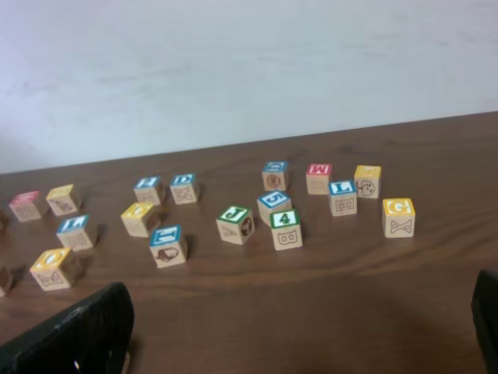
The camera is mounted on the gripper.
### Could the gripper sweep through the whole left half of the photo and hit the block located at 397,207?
no

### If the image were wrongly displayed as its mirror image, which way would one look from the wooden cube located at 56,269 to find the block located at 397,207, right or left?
left

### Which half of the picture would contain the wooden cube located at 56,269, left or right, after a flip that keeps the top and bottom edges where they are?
right

